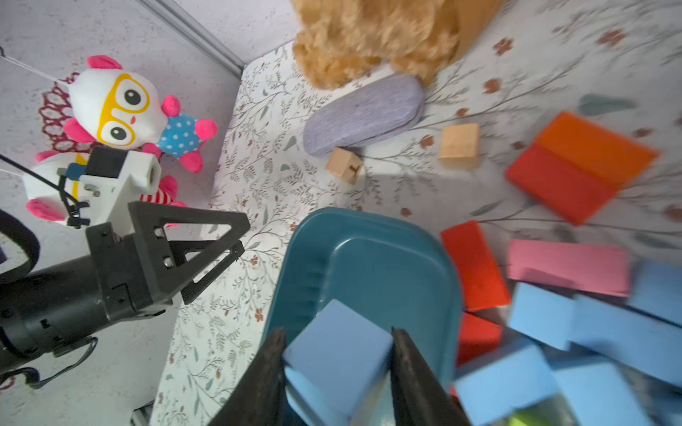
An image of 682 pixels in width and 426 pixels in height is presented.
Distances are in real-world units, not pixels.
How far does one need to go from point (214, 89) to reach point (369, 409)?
661 mm

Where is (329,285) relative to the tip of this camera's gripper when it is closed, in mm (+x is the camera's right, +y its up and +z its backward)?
(-12, -35, -189)

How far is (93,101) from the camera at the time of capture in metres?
0.352

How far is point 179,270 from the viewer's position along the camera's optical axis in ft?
0.517

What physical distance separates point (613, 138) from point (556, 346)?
138mm

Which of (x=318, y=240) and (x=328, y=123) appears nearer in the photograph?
(x=318, y=240)

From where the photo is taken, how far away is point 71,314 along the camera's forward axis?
0.150m

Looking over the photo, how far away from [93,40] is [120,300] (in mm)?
505

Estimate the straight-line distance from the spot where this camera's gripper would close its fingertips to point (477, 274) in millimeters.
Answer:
135

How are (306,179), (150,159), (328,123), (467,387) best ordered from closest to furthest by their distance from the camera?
1. (467,387)
2. (150,159)
3. (328,123)
4. (306,179)

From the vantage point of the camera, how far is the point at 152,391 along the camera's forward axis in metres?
0.505

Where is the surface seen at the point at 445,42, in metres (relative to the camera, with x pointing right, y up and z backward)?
(0.096, 0.139, -0.213)

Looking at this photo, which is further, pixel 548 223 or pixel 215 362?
pixel 215 362

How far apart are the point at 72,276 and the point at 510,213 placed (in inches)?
12.87

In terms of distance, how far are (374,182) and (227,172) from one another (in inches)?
13.40

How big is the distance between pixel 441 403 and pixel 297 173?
0.333 meters

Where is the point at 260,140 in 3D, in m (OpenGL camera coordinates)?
(-0.147, 0.120, -0.447)

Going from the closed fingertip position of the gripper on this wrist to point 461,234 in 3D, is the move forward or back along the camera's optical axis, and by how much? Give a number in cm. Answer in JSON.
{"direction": "forward", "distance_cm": 9.6}

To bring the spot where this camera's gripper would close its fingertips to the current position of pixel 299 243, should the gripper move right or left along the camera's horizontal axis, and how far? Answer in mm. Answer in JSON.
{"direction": "left", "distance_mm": 43}

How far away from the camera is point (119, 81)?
365mm

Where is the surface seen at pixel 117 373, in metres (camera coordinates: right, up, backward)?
(-0.427, -0.297, -0.460)

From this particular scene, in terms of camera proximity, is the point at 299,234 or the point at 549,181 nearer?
the point at 549,181

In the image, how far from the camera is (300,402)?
8.3cm

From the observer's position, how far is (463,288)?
0.183 meters

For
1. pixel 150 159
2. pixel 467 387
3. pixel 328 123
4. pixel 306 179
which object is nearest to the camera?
pixel 467 387

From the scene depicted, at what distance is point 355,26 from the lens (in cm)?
17.4

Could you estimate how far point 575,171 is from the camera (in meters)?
0.172
